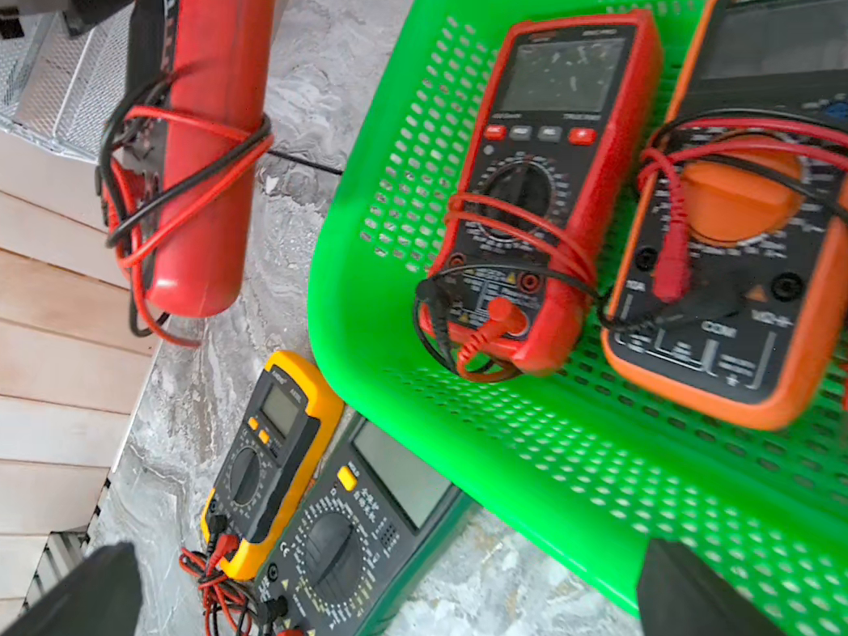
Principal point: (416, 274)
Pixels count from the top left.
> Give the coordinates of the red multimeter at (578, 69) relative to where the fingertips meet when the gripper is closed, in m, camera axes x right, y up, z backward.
(0.092, 0.142, -0.175)
